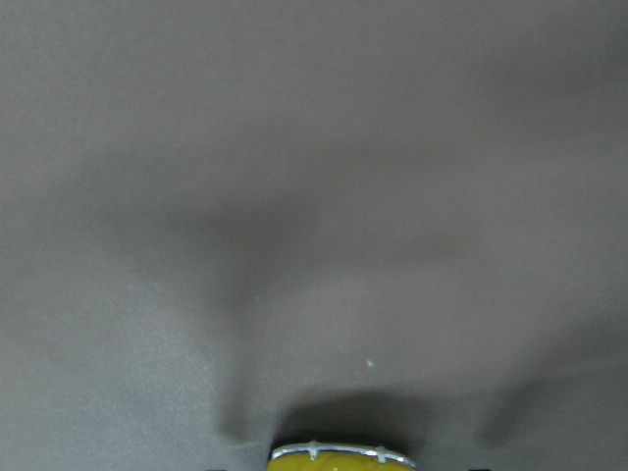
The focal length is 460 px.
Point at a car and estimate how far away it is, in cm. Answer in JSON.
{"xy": [339, 457], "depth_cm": 13.5}
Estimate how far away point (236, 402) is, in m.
0.14
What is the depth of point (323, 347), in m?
0.12
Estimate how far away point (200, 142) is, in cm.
9.2
